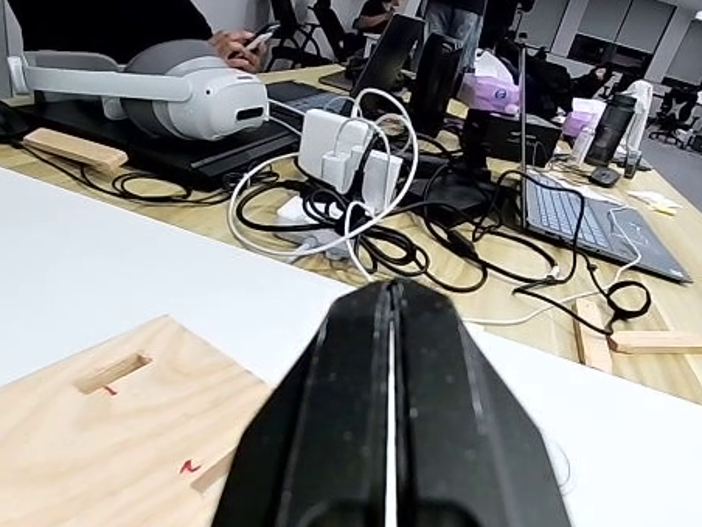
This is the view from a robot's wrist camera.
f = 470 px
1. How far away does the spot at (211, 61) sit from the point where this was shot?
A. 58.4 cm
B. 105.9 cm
A
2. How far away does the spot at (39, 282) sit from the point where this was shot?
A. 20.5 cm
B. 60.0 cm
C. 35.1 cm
C
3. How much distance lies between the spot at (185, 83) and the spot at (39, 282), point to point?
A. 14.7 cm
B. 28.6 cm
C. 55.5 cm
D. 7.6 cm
B
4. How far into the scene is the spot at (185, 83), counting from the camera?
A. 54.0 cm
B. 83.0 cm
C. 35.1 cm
A
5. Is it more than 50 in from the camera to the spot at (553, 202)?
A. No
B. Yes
A
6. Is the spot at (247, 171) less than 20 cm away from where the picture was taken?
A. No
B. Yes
A
